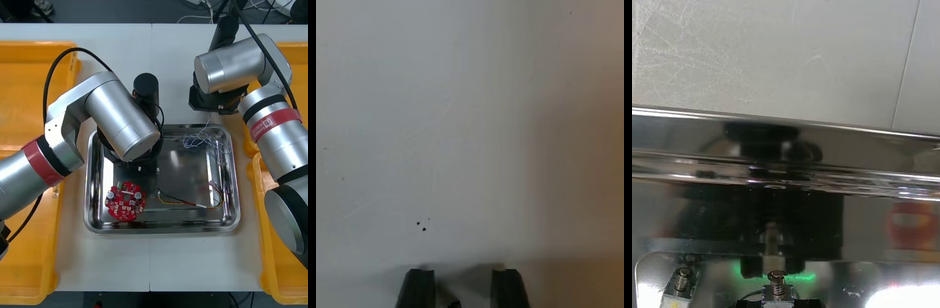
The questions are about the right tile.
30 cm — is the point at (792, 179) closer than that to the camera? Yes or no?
yes

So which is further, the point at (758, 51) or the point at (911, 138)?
point at (758, 51)

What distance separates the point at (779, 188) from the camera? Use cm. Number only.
10.9

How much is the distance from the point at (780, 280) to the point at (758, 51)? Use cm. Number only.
8.3

